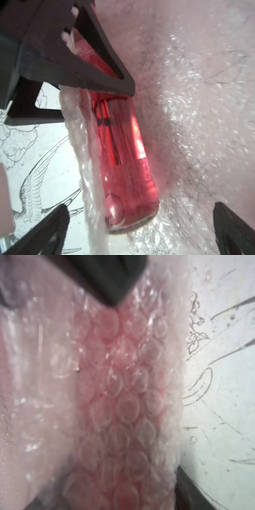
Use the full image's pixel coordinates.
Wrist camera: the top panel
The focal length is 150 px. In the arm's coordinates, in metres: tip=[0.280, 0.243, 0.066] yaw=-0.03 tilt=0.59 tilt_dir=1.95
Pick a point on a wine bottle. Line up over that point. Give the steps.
Wine bottle: at (126, 158)
Where the gripper would land: (155, 185)
Gap right in the image ≈ -0.015 m
Gap up in the image ≈ 0.030 m
Image right, in the arm's axes = (cos(yaw), sin(yaw)) = (cos(-0.03), sin(-0.03)) = (1.000, -0.030)
Image up, in the arm's axes = (-sin(yaw), cos(yaw)) = (0.030, 1.000)
Move = gap right × image right + gap up × image up = -0.015 × (1.000, -0.030) + 0.030 × (0.030, 1.000) = (-0.014, 0.030) m
Goal = tip + move = (0.280, 0.243) + (-0.014, 0.030) = (0.266, 0.273) m
Distance to move = √((-0.014)² + 0.030²) = 0.033 m
Lined up before the move (within 0.02 m)? 0.033 ≥ 0.02, so no
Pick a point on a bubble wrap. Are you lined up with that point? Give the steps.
Bubble wrap: at (229, 113)
Where the gripper would land: (155, 185)
Gap right in the image ≈ 0.069 m
Gap up in the image ≈ 0.066 m
Image right, in the arm's axes = (cos(yaw), sin(yaw)) = (cos(-0.03), sin(-0.03)) = (1.000, -0.030)
Image up, in the arm's axes = (-sin(yaw), cos(yaw)) = (0.030, 1.000)
Move = gap right × image right + gap up × image up = 0.069 × (1.000, -0.030) + 0.066 × (0.030, 1.000) = (0.071, 0.064) m
Goal = tip + move = (0.280, 0.243) + (0.071, 0.064) = (0.351, 0.307) m
Distance to move = √(0.071² + 0.064²) = 0.096 m
Lined up (within 0.02 m)? 0.096 ≥ 0.02, so no
